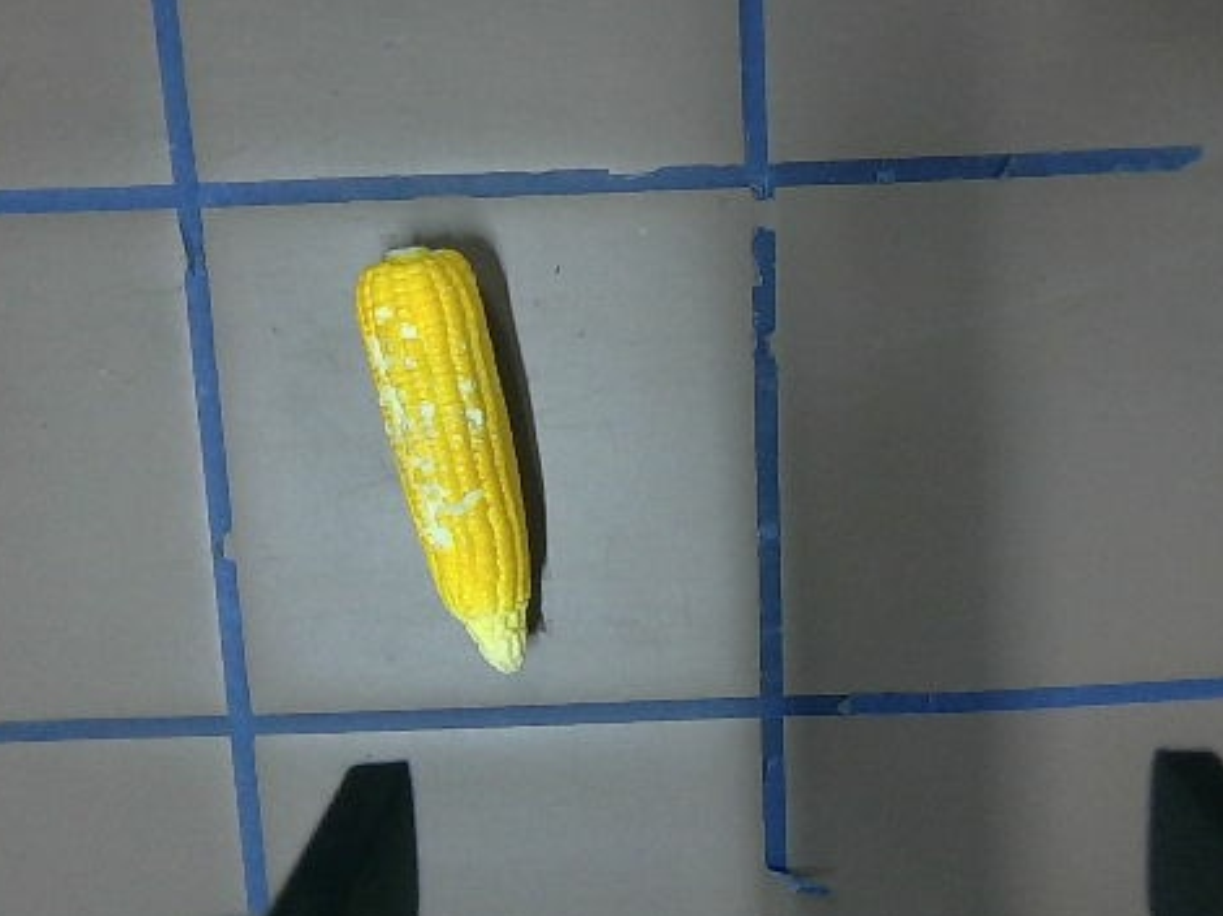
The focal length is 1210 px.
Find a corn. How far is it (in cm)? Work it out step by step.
Location: (420, 297)
Endpoints: (405, 251), (506, 671)
Apparent size = sqrt((506 - 405)^2 + (671 - 251)^2) = 432 px
True size ≈ 18.1 cm
Distance = focal length * true size / apparent size = 1210 * 18.1 / 432 = 50.7 cm
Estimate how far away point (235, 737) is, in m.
0.55
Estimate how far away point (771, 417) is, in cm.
51.9
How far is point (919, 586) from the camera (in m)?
0.53
